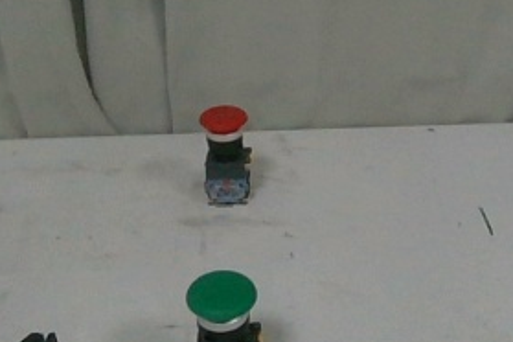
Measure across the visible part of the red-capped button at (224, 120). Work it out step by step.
Real size ≈ 3.6 cm
Edge pixels: (201, 120), (247, 120)
Size in the image = 247 - 201 = 46 px
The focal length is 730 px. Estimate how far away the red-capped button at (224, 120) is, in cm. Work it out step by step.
Depth = focal length · real size / size in the image = 730 · 3.6 / 46 = 57.1 cm
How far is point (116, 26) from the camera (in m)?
0.634
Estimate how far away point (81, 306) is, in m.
0.506
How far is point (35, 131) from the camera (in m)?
0.711
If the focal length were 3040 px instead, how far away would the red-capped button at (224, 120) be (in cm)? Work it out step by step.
Depth = focal length · real size / size in the image = 3040 · 3.6 / 46 = 237.9 cm
